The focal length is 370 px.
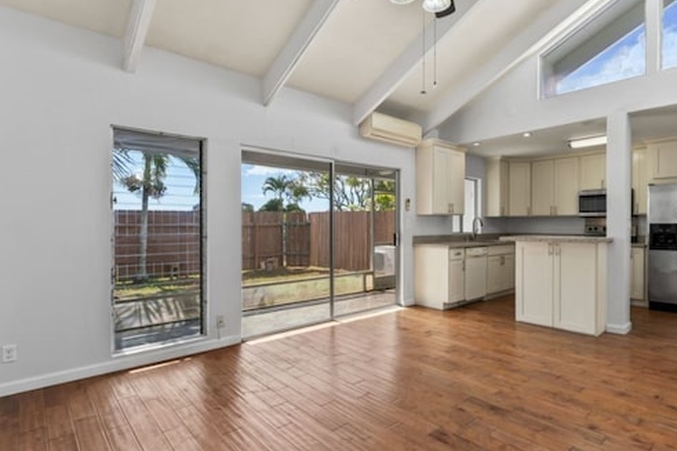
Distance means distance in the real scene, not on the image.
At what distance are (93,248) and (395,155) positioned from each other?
3774 mm

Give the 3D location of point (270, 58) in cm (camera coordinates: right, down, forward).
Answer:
(-66, -170, 391)

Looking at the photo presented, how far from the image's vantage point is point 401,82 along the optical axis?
14.3 ft

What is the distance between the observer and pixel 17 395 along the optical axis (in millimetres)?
2922

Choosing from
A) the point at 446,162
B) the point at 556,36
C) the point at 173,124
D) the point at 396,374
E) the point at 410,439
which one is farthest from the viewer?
the point at 446,162

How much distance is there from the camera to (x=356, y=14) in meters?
3.71

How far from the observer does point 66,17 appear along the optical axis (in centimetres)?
314

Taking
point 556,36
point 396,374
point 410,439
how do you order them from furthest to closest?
point 556,36 > point 396,374 > point 410,439

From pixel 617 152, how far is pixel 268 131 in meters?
3.92

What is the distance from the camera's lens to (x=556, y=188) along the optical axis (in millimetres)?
6264

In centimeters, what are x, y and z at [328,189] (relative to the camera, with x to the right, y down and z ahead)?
(-10, -45, 474)

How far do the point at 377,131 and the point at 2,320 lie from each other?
401cm

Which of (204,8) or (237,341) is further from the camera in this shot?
(237,341)

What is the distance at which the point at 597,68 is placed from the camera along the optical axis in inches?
167

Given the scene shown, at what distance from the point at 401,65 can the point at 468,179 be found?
312 centimetres

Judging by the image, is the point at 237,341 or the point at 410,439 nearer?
the point at 410,439

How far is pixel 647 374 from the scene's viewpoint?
2.77 metres

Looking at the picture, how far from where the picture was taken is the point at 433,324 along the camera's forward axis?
14.6 feet

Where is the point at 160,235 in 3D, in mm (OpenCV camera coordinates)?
(-1645, 94, 3688)

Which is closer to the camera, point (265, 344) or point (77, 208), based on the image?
point (77, 208)

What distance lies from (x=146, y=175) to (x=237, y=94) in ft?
3.99

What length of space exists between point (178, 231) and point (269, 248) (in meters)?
1.05

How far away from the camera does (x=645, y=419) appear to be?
6.95 ft
